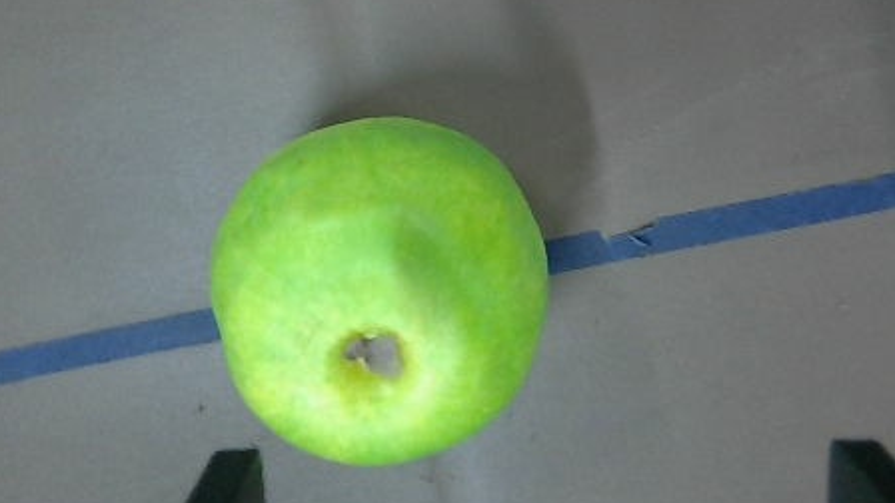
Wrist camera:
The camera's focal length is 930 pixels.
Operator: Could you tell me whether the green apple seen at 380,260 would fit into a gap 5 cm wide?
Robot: No
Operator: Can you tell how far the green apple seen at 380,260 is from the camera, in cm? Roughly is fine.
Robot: 19 cm
